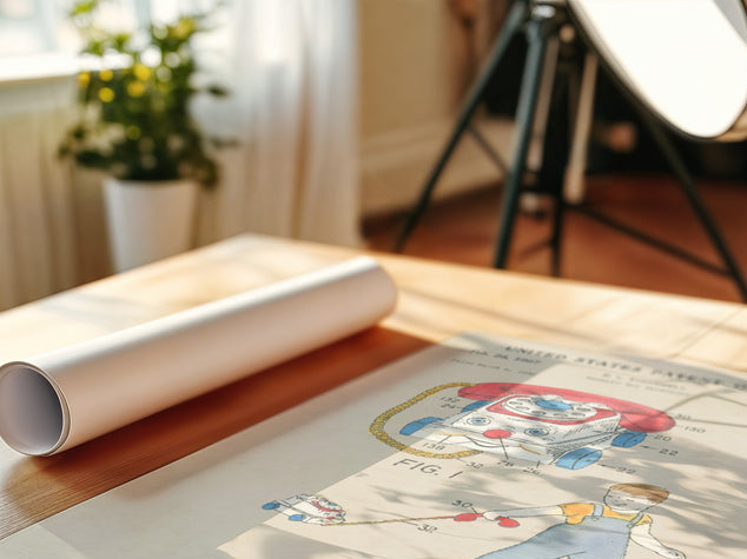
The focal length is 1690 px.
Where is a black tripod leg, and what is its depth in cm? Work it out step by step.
Pixel: (523, 132)
Edges: (500, 266), (542, 19)
Size in pixels = sqrt((542 - 500)^2 + (266 - 19)^2) = 251 px
Physical size: about 55.0 cm
Depth = focal length * physical size / size in pixels = 1690 * 55.0 / 251 = 370.3 cm
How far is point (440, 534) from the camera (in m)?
1.951
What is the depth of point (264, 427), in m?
2.296
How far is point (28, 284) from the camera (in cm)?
512.2
